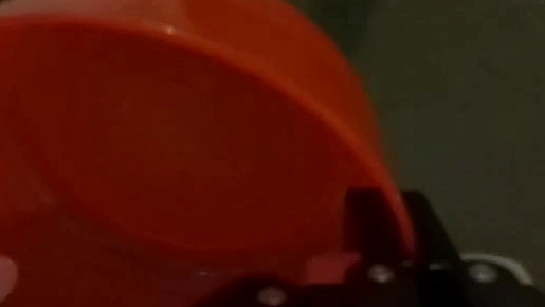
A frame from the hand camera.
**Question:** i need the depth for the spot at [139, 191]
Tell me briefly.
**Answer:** 21.1 cm, roughly.

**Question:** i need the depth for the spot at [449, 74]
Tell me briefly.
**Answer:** Depth: 54.4 cm.

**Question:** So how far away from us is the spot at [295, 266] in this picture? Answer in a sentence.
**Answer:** It's roughly 21.0 cm from the lens.

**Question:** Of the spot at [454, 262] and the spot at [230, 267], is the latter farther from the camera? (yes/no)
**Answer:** yes

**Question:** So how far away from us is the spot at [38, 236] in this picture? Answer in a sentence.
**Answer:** It's about 20.4 cm away.

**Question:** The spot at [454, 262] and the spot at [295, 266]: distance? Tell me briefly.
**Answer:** Roughly 7.9 cm in a straight line.

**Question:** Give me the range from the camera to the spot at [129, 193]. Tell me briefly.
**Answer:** 21.1 cm from the camera.

